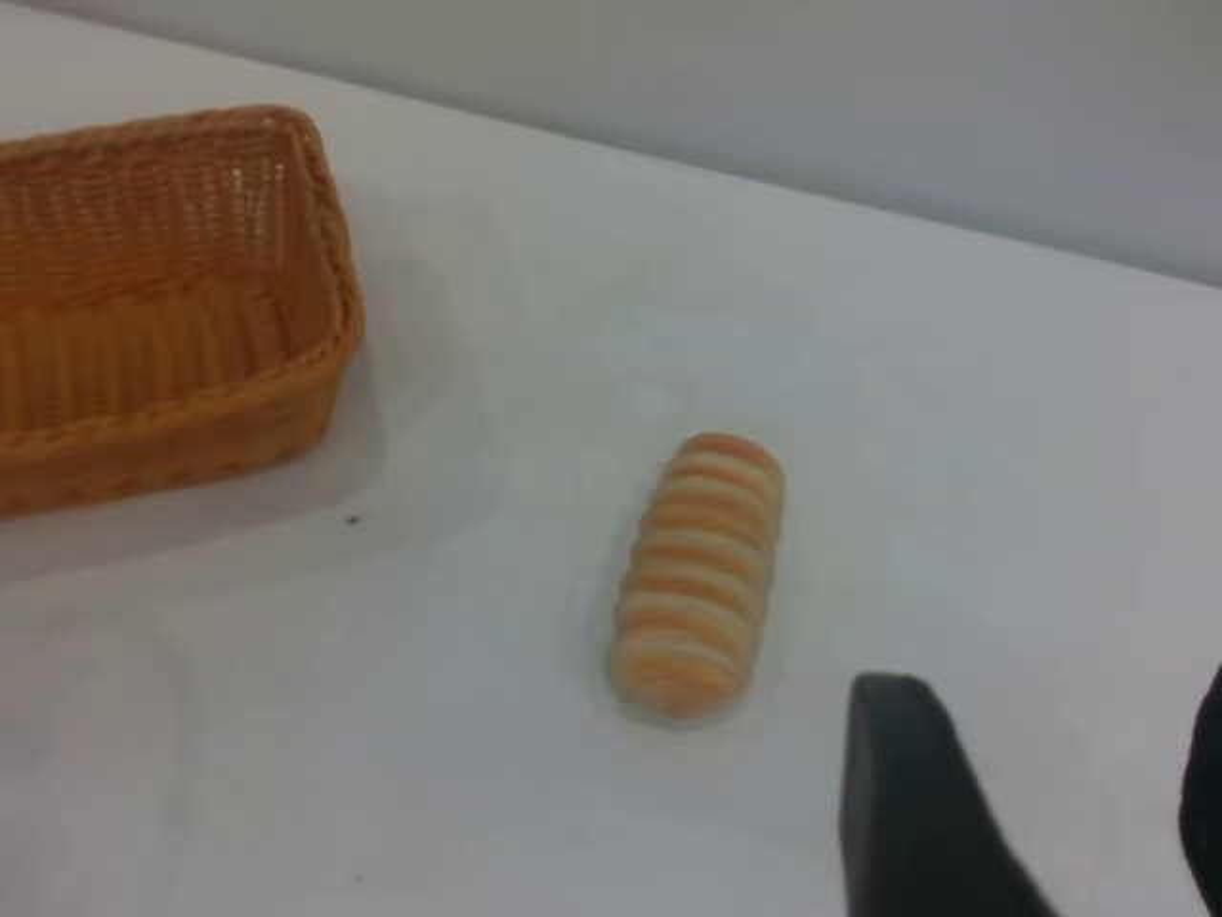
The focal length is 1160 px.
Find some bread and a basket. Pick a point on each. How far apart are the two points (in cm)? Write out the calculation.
Bread: pixel (701, 575), depth ≈ 50.5 cm
Basket: pixel (172, 432), depth ≈ 49.9 cm
Difference across the image ≈ 23.5 cm
Depth difference = 50.5 - 49.9 = 0.6 cm
Distance = √(difference across the image² + depth difference²) = √(23.5² + 0.6²) = 23.5 cm
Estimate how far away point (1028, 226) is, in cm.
73.3
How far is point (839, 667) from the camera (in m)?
0.53
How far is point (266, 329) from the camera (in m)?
0.62
